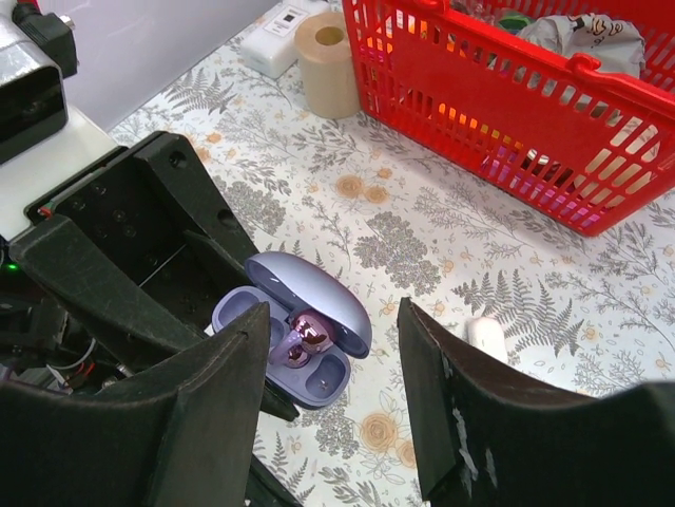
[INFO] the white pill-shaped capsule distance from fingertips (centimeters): 37.3
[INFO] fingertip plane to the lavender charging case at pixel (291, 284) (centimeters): 1.4
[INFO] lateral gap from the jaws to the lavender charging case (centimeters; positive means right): -1.7
